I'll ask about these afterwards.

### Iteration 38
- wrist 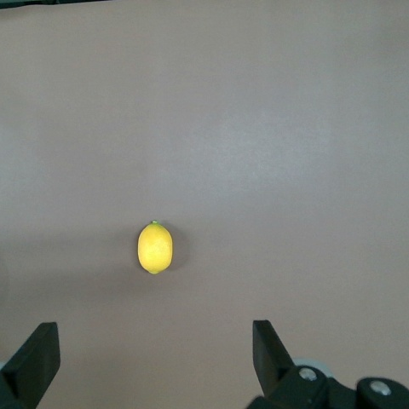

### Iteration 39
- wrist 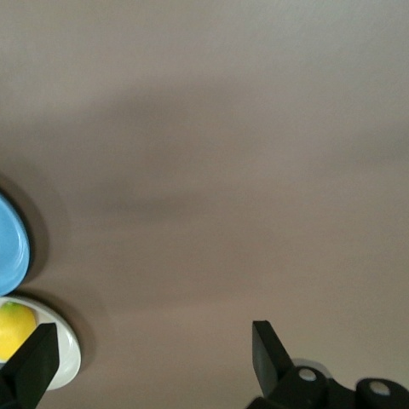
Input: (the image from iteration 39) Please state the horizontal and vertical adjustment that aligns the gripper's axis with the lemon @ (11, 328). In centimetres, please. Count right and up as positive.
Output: (-21.9, -14.4)
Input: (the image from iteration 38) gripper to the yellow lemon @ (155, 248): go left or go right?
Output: left
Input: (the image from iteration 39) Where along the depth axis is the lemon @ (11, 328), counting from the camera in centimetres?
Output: 45.6
